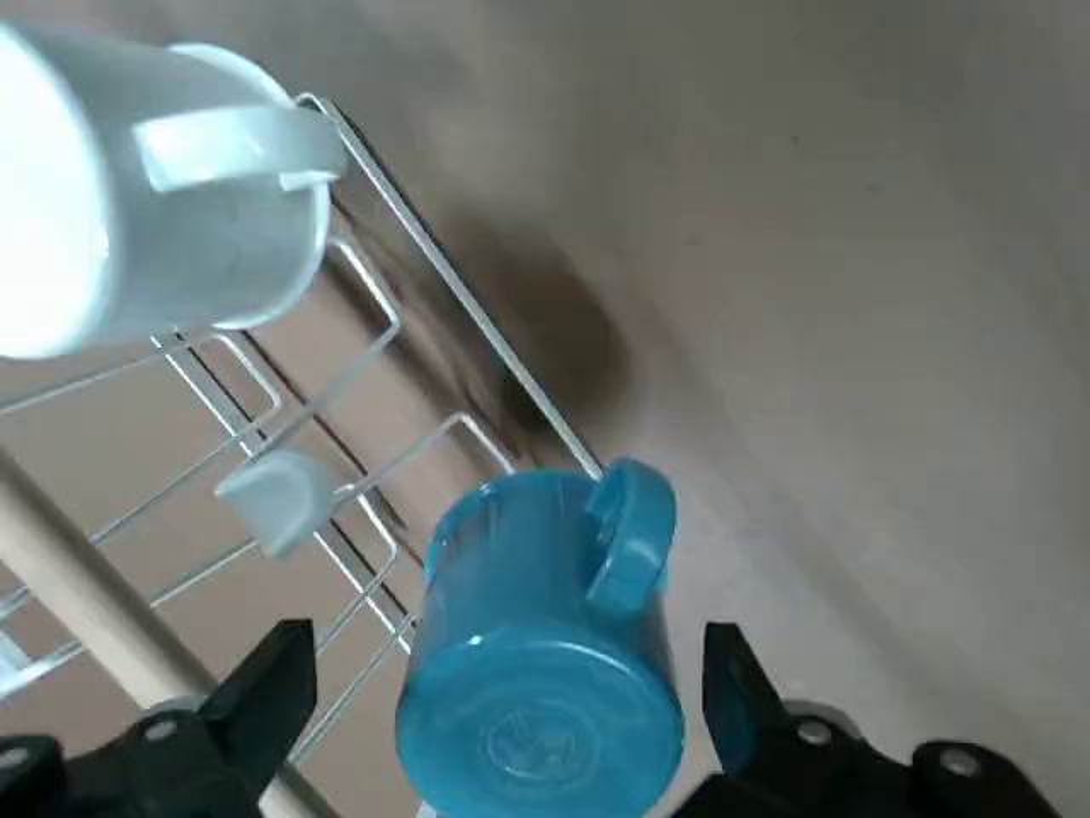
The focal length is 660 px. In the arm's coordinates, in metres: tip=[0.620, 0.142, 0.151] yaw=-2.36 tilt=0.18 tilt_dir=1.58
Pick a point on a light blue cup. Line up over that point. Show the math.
Light blue cup: pixel (545, 667)
Going straight down, the gripper lands at: (513, 632)
Gap right in the image ≈ 0.011 m
Gap up in the image ≈ 0.003 m
Image right, in the arm's axes = (cos(yaw), sin(yaw)) = (cos(-2.36), sin(-2.36)) = (-0.710, -0.704)
Image up, in the arm's axes = (-sin(yaw), cos(yaw)) = (0.704, -0.710)
Move = gap right × image right + gap up × image up = 0.011 × (-0.710, -0.704) + 0.003 × (0.704, -0.710) = (-0.006, -0.010) m
Goal = tip + move = (0.620, 0.142) + (-0.006, -0.010) = (0.614, 0.132) m
Length of the move = √((-0.006)² + (-0.010)²) = 0.012 m
Already lined up (within 0.02 m)? 0.012 < 0.02, so yes
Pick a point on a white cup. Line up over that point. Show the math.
White cup: pixel (154, 190)
Going straight down, the gripper lands at: (513, 632)
Gap right in the image ≈ -0.065 m
Gap up in the image ≈ 0.100 m
Image right, in the arm's axes = (cos(yaw), sin(yaw)) = (cos(-2.36), sin(-2.36)) = (-0.710, -0.704)
Image up, in the arm's axes = (-sin(yaw), cos(yaw)) = (0.704, -0.710)
Move = gap right × image right + gap up × image up = -0.065 × (-0.710, -0.704) + 0.100 × (0.704, -0.710) = (0.117, -0.025) m
Goal = tip + move = (0.620, 0.142) + (0.117, -0.025) = (0.737, 0.117) m
Length of the move = √(0.117² + (-0.025)²) = 0.120 m
Already lined up (within 0.02 m)? 0.120 ≥ 0.02, so no
